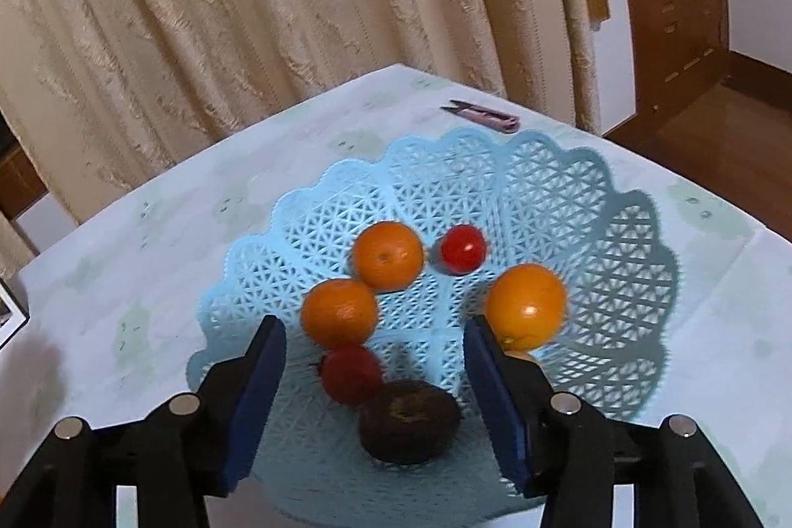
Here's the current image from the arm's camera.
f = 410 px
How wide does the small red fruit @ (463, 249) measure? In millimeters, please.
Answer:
Approximately 28 millimeters.
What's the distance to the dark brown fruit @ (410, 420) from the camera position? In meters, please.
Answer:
Approximately 0.142 meters.
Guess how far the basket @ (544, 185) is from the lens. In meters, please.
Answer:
Approximately 0.208 meters.
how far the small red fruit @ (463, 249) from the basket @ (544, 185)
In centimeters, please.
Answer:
Approximately 5.6 centimeters.
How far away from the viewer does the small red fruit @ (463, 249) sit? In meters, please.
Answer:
Approximately 0.211 meters.
